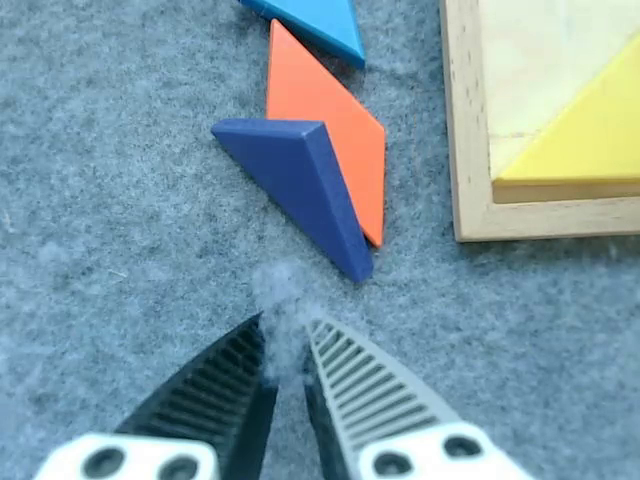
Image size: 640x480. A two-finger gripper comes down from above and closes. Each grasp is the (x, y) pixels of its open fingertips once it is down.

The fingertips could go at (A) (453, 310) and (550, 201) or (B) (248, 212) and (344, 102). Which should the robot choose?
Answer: B

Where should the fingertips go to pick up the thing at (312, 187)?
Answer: [[257, 215], [357, 117]]

